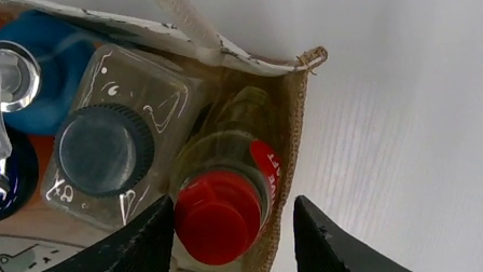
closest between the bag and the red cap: the red cap
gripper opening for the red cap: 2.6 centimeters
